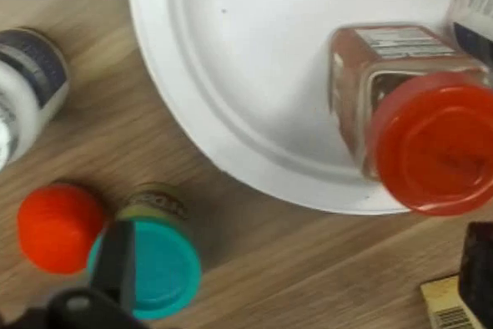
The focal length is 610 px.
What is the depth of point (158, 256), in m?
0.272
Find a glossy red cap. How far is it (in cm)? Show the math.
Position in the image: (444, 143)
Edges: (400, 86), (489, 199)
Size in pixels = sqrt((489 - 400)^2 + (199 - 86)^2) = 144 px
Physical size: about 4.3 cm
Depth = focal length * physical size / size in pixels = 610 * 4.3 / 144 = 18.2 cm
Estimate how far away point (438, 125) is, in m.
0.179
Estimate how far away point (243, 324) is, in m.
0.348
